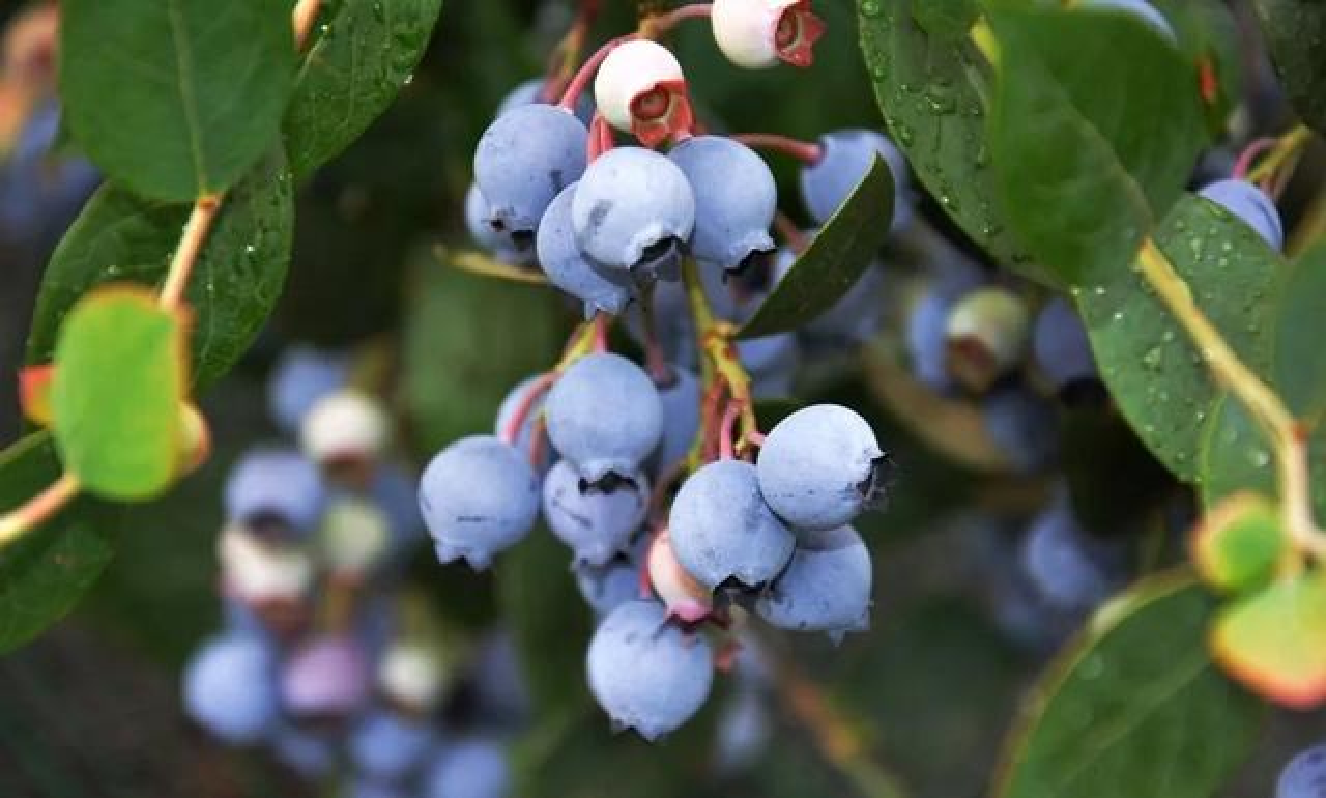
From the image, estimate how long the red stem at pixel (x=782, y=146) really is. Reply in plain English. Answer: The true length of the red stem at pixel (x=782, y=146), not its pixel size, is 1.2 cm.
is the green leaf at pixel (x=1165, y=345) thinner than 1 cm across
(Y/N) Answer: N
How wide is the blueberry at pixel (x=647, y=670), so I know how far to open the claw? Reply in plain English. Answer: In reality, the blueberry at pixel (x=647, y=670) is 1.5 cm wide.
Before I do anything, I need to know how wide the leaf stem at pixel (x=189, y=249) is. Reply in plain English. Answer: To grasp the leaf stem at pixel (x=189, y=249), the gripper must open about 0.2 cm.
